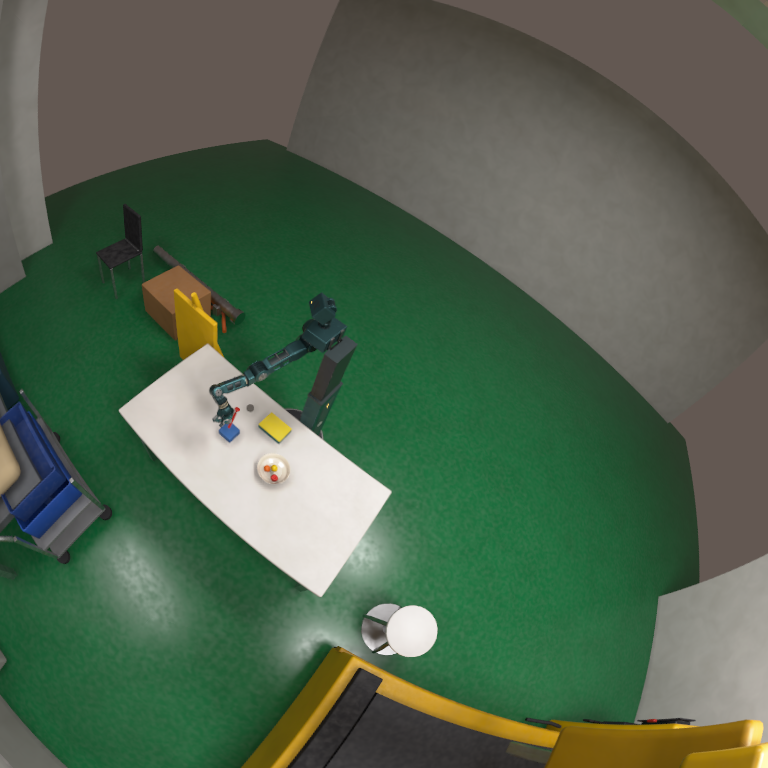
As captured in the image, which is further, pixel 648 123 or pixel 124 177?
pixel 124 177

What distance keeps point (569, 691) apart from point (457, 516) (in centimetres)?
246.5

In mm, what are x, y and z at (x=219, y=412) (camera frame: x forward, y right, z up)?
(1683, -875, -152)

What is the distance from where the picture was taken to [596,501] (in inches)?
154.38

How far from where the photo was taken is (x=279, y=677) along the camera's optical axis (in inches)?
68.35

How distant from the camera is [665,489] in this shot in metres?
4.825

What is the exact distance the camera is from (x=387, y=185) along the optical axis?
686.5cm

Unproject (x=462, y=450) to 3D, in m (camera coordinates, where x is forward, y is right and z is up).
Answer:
(3.603, 0.848, -0.719)

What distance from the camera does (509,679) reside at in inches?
85.83

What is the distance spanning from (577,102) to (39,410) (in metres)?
8.708

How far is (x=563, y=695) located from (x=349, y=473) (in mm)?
3338

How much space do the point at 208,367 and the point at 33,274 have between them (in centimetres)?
359.4

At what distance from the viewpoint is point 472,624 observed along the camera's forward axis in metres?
2.458

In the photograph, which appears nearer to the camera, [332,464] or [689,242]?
[332,464]

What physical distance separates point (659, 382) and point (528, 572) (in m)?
6.119

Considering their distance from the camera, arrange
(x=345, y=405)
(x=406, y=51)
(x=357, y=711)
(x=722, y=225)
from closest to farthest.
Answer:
1. (x=357, y=711)
2. (x=345, y=405)
3. (x=722, y=225)
4. (x=406, y=51)

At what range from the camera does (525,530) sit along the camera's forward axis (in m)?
3.259

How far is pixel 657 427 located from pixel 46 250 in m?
11.754

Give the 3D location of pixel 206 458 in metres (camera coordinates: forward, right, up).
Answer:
(1.836, -1.061, -0.445)

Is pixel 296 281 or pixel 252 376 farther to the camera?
pixel 296 281

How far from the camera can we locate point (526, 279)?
21.818 ft

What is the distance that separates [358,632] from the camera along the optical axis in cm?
215.2

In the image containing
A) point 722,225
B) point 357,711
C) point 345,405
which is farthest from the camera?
point 722,225
